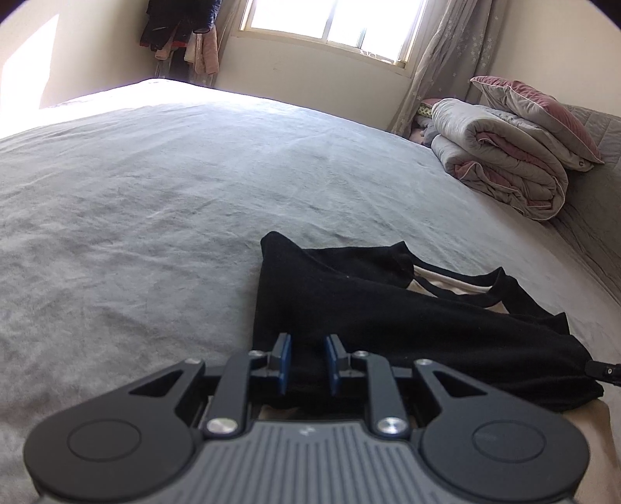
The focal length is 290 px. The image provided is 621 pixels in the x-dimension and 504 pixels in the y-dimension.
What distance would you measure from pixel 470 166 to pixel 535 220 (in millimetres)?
332

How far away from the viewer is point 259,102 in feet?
3.476

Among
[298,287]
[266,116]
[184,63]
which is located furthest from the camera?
[184,63]

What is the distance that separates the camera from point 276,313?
0.593 ft

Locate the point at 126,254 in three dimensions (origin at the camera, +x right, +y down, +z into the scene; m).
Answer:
(-0.147, -0.016, 0.205)

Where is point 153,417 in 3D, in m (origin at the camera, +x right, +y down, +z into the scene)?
(-0.037, 0.035, 0.057)

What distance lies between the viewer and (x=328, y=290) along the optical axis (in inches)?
7.93

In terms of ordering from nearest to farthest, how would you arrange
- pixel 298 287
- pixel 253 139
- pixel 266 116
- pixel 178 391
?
pixel 178 391, pixel 298 287, pixel 253 139, pixel 266 116

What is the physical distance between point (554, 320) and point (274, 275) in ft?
1.217

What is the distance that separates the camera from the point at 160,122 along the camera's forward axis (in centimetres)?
53.6

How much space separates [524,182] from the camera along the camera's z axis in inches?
30.63

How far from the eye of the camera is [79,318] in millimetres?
146

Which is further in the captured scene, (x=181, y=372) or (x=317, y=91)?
(x=317, y=91)

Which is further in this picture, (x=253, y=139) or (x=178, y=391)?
(x=253, y=139)

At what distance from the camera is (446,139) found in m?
1.008

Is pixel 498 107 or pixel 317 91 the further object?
pixel 317 91

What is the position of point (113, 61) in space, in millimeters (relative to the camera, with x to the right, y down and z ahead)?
(-1352, -1487, 1268)

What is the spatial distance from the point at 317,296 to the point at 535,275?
1.540 feet

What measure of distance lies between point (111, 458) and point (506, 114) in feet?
4.525

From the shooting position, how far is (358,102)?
80.08 inches

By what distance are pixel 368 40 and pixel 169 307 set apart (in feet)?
8.724

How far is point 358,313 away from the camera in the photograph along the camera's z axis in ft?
0.633

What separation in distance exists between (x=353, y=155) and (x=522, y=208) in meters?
0.675
